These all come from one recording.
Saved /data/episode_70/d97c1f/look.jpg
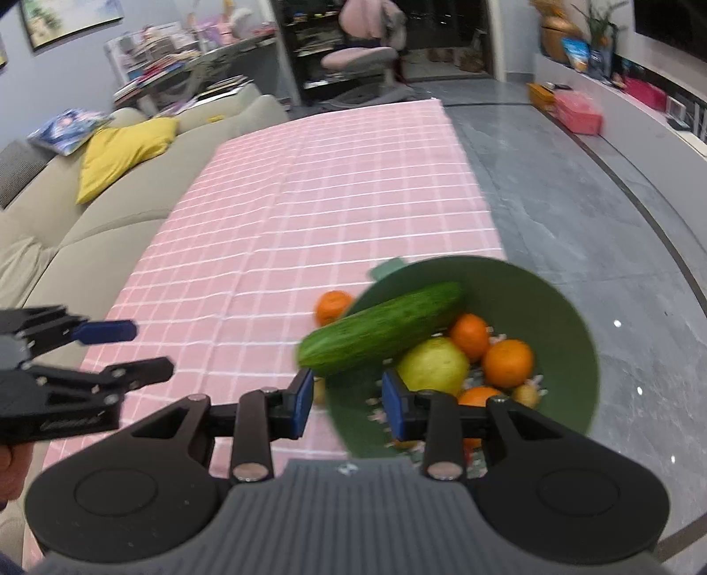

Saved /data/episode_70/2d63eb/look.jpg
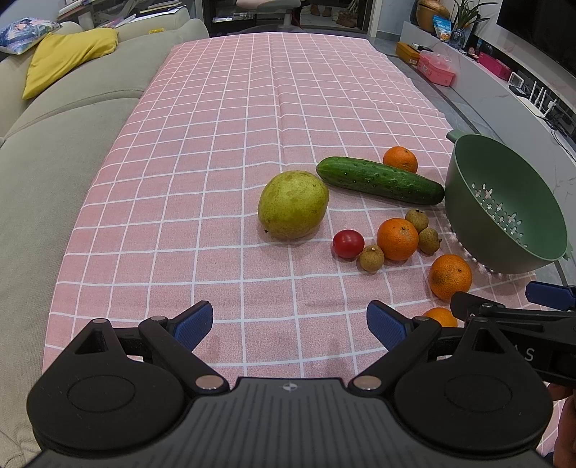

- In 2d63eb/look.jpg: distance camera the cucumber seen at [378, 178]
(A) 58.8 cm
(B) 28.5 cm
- B
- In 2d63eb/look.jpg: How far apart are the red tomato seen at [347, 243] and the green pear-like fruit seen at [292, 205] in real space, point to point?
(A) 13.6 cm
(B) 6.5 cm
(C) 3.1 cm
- B
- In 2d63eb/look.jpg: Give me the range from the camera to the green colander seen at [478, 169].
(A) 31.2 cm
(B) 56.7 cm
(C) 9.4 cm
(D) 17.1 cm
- A
